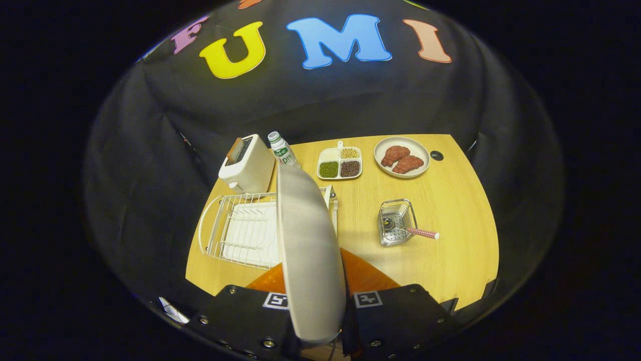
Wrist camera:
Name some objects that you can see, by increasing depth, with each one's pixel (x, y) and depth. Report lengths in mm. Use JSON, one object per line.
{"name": "metal wire basket", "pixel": [395, 216], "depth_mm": 397}
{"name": "white dish rack", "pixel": [243, 232], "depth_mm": 477}
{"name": "white toaster", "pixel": [251, 171], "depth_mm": 484}
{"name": "white green bottle", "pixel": [282, 151], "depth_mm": 496}
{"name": "brown fried chicken", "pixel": [407, 163], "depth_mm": 502}
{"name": "brown fried chicken", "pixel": [393, 154], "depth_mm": 540}
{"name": "white divided tray", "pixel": [329, 154], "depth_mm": 616}

